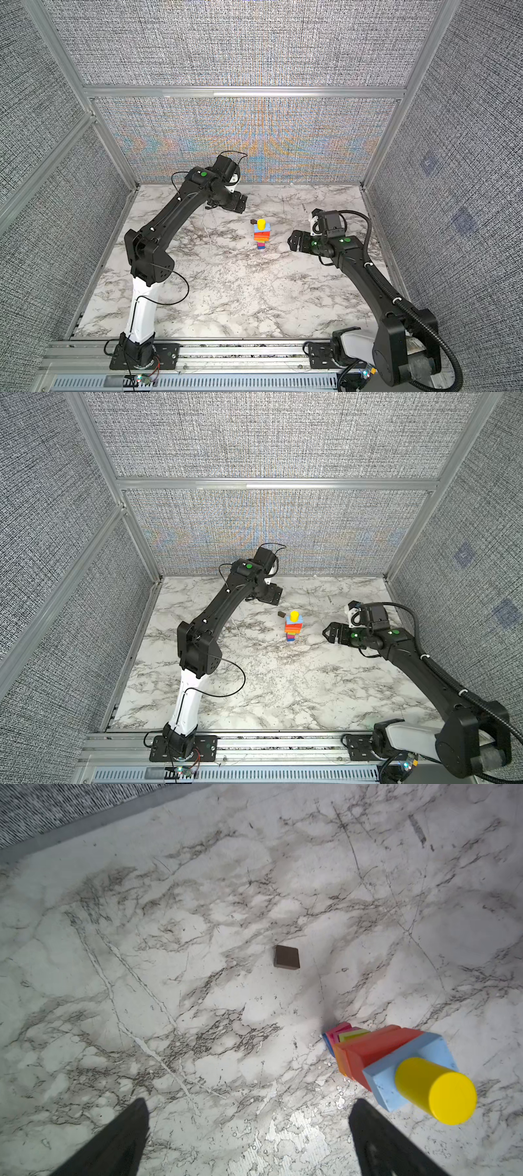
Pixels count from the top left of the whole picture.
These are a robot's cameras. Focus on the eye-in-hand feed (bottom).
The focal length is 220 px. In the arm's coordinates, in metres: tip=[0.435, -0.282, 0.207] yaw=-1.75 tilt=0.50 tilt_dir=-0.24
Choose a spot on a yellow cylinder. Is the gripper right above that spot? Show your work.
Yellow cylinder: at (435, 1090)
Spot straight below the gripper: (240, 1032)
Gap right in the image ≈ 0.113 m
Gap up in the image ≈ -0.006 m
Image right, in the arm's axes = (cos(yaw), sin(yaw)) = (cos(-1.75), sin(-1.75)) = (-0.178, -0.984)
Image up, in the arm's axes = (-sin(yaw), cos(yaw)) = (0.984, -0.178)
Move = gap right * image right + gap up * image up = 0.113 * (-0.178, -0.984) + (-0.006) * (0.984, -0.178) = (-0.026, -0.110) m
New position = tip + move = (0.435, -0.282) + (-0.026, -0.110) = (0.409, -0.392) m
Length of the move = sqrt((-0.026)^2 + (-0.110)^2) = 0.113 m
Lined up (within 0.02 m)? 0.113 >= 0.02, so no
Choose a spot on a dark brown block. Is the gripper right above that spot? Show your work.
Dark brown block: at (286, 956)
Spot straight below the gripper: (240, 1032)
Gap right in the image ≈ 0.057 m
Gap up in the image ≈ 0.093 m
Image right, in the arm's axes = (cos(yaw), sin(yaw)) = (cos(-1.75), sin(-1.75)) = (-0.178, -0.984)
Image up, in the arm's axes = (-sin(yaw), cos(yaw)) = (0.984, -0.178)
Move = gap right * image right + gap up * image up = 0.057 * (-0.178, -0.984) + 0.093 * (0.984, -0.178) = (0.081, -0.073) m
New position = tip + move = (0.435, -0.282) + (0.081, -0.073) = (0.516, -0.355) m
Length of the move = sqrt(0.081^2 + (-0.073)^2) = 0.109 m
Lined up (within 0.02 m)? 0.109 >= 0.02, so no
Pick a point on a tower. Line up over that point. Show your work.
Tower: at (381, 1057)
Spot straight below the gripper: (240, 1032)
Gap right in the image ≈ 0.109 m
Gap up in the image ≈ 0.002 m
Image right, in the arm's axes = (cos(yaw), sin(yaw)) = (cos(-1.75), sin(-1.75)) = (-0.178, -0.984)
Image up, in the arm's axes = (-sin(yaw), cos(yaw)) = (0.984, -0.178)
Move = gap right * image right + gap up * image up = 0.109 * (-0.178, -0.984) + 0.002 * (0.984, -0.178) = (-0.017, -0.108) m
New position = tip + move = (0.435, -0.282) + (-0.017, -0.108) = (0.418, -0.390) m
Length of the move = sqrt((-0.017)^2 + (-0.108)^2) = 0.109 m
Lined up before moving (within 0.02 m)? 0.109 >= 0.02, so no
